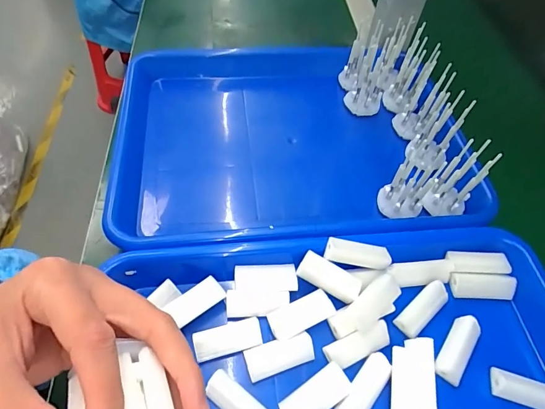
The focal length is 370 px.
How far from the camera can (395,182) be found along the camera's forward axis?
31.8 centimetres

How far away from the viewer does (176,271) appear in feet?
0.895

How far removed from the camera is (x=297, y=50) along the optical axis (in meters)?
0.426

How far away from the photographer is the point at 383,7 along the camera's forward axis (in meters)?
0.423

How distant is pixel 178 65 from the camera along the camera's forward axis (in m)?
0.409

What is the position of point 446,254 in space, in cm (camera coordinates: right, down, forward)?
(13.7, 3.9, 29.2)

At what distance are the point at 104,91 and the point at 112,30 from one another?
269 mm

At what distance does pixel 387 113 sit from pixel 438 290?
0.207 metres

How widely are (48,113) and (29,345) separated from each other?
1553 mm

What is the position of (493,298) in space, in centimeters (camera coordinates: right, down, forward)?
(17.0, 7.2, 28.5)

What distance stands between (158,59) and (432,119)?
0.961ft

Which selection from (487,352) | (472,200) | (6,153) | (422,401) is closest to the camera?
(422,401)

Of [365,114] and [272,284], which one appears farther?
[365,114]

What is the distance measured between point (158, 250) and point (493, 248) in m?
0.258

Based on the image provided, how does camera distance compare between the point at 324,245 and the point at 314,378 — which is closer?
the point at 314,378

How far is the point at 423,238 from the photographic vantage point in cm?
29.2

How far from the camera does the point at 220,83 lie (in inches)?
16.74

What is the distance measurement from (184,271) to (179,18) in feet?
1.246

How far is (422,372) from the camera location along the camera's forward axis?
24.0 centimetres

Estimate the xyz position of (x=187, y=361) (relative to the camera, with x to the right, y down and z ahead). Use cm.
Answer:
(-3.8, 7.0, 16.4)

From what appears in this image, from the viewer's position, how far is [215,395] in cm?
23.0

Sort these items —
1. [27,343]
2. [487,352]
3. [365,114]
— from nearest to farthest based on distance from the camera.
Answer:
[27,343] < [487,352] < [365,114]

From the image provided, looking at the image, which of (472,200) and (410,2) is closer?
(472,200)
